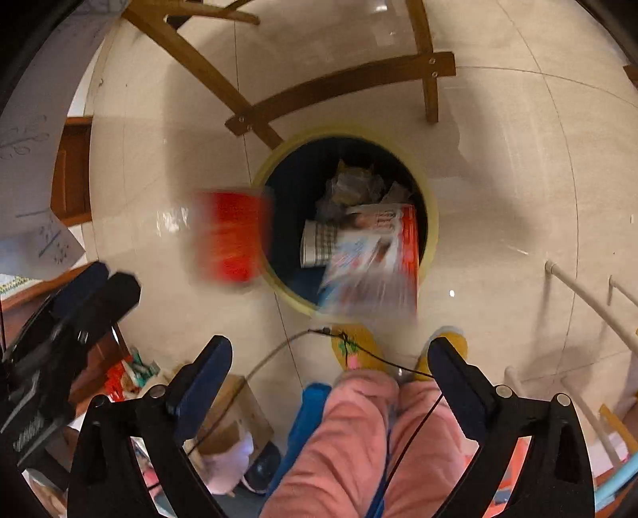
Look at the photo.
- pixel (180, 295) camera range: 89.2 centimeters.
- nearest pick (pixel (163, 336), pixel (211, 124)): Pixel (211, 124).
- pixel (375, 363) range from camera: 58.0 centimeters.
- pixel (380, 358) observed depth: 60.8 centimeters.
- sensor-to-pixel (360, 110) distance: 49.6 centimeters.
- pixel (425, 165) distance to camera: 48.3 centimeters.
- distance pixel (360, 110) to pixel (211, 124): 50.3 centimeters.
